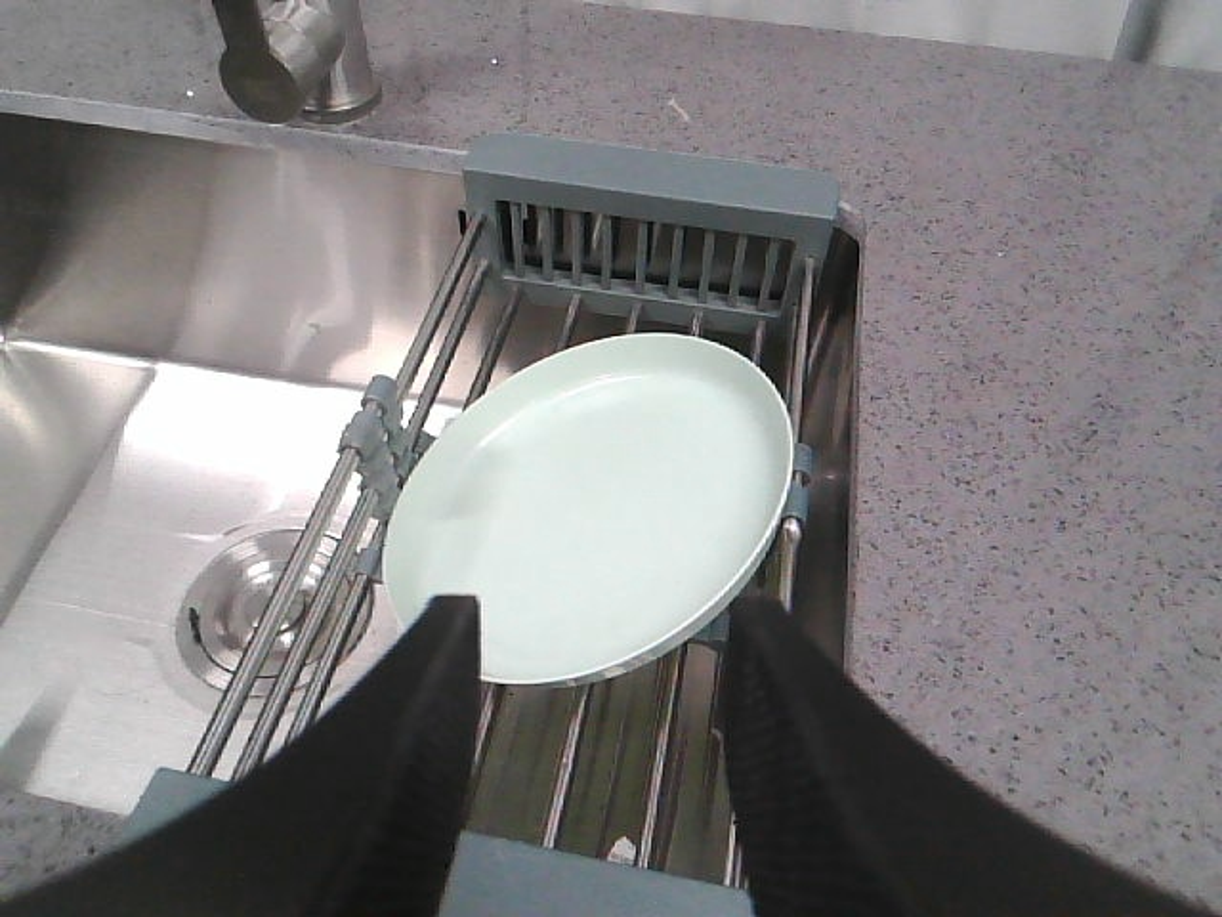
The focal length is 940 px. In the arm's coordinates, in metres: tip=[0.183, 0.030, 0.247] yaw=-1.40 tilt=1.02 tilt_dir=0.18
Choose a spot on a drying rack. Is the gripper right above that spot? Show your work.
Drying rack: pixel (617, 239)
Going straight down, the gripper lands at: (603, 906)
Gap right in the image: about 0.006 m
Gap up in the image: about 0.312 m
Image right, in the arm's axes = (cos(yaw), sin(yaw)) = (cos(-1.40), sin(-1.40)) = (0.170, -0.985)
Image up, in the arm's axes = (-sin(yaw), cos(yaw)) = (0.985, 0.170)
Move = gap right * image right + gap up * image up = 0.006 * (0.170, -0.985) + 0.312 * (0.985, 0.170) = (0.308, 0.047) m
Goal = tip + move = (0.183, 0.030) + (0.308, 0.047) = (0.491, 0.077) m
Distance to move = sqrt(0.308^2 + 0.047^2) = 0.312 m
Lined up (within 0.02 m)? 0.312 >= 0.02, so no
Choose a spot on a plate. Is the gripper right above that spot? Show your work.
Plate: pixel (600, 497)
Going straight down, the gripper lands at: (603, 906)
Gap right in the image: about -0.002 m
Gap up in the image: about 0.160 m
Image right, in the arm's axes = (cos(yaw), sin(yaw)) = (cos(-1.40), sin(-1.40)) = (0.170, -0.985)
Image up, in the arm's axes = (-sin(yaw), cos(yaw)) = (0.985, 0.170)
Move = gap right * image right + gap up * image up = -0.002 * (0.170, -0.985) + 0.160 * (0.985, 0.170) = (0.157, 0.029) m
Goal = tip + move = (0.183, 0.030) + (0.157, 0.029) = (0.340, 0.059) m
Distance to move = sqrt(0.157^2 + 0.029^2) = 0.160 m
Lined up (within 0.02 m)? 0.160 >= 0.02, so no
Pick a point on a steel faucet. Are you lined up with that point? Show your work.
Steel faucet: pixel (294, 58)
Going straight down, the gripper lands at: (603, 906)
Gap right in the image: about -0.142 m
Gap up in the image: about 0.345 m
Image right, in the arm's axes = (cos(yaw), sin(yaw)) = (cos(-1.40), sin(-1.40)) = (0.170, -0.985)
Image up, in the arm's axes = (-sin(yaw), cos(yaw)) = (0.985, 0.170)
Move = gap right * image right + gap up * image up = -0.142 * (0.170, -0.985) + 0.345 * (0.985, 0.170) = (0.316, 0.199) m
Goal = tip + move = (0.183, 0.030) + (0.316, 0.199) = (0.499, 0.229) m
Distance to move = sqrt(0.316^2 + 0.199^2) = 0.373 m
Lined up (within 0.02 m)? 0.373 >= 0.02, so no
